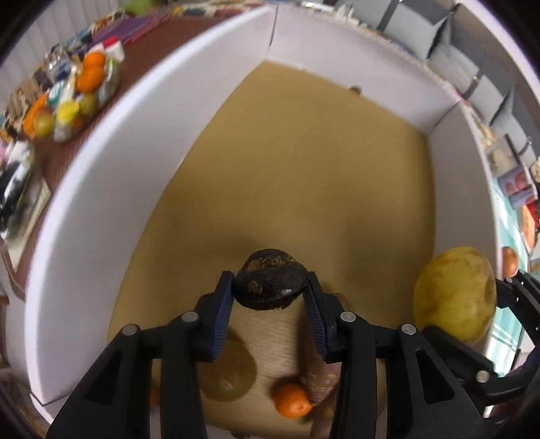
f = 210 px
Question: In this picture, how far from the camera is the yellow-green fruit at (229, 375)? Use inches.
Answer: approximately 4.1in

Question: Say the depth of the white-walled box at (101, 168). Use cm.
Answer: approximately 8.4cm

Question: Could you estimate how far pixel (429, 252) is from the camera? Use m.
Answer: approximately 0.188m

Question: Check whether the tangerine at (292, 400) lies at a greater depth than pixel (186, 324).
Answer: yes

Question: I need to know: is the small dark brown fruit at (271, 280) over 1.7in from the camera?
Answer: yes

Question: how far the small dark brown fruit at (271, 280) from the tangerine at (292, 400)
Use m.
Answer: approximately 0.109m

